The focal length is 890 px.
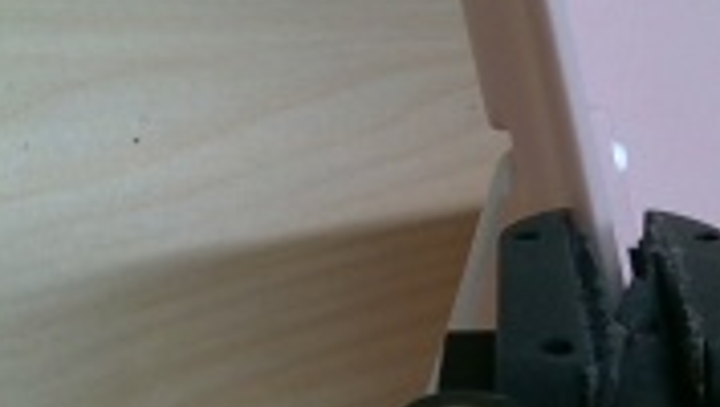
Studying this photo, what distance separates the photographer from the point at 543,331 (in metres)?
0.08

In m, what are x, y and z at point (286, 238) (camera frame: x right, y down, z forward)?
(-0.018, 0.009, 0.233)

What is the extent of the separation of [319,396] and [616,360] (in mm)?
142

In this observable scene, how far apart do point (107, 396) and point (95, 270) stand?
0.093ft

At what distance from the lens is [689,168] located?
168 mm

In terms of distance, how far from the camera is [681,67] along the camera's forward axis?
0.18 m

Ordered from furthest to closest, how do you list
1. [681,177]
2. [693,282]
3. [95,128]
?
1. [95,128]
2. [681,177]
3. [693,282]

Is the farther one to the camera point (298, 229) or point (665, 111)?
point (298, 229)

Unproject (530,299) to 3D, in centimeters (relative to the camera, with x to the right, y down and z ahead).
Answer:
(1.8, 1.0, 8.9)

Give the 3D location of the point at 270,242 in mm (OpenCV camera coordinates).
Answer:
(-21, 10, 231)

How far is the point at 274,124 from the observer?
24.3cm

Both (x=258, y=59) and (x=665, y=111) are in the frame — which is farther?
(x=258, y=59)

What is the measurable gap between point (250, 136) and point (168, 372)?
65 millimetres

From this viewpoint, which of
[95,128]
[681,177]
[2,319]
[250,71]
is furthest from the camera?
[250,71]

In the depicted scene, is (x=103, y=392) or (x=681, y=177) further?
(x=103, y=392)

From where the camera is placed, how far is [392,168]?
254mm

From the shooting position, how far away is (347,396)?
0.736 feet

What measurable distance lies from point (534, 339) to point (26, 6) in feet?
0.59

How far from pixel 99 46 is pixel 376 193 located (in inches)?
3.04

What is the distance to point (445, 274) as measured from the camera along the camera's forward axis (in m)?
0.25

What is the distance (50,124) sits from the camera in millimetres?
219

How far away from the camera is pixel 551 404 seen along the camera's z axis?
7.8 cm

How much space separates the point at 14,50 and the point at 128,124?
2.8 cm
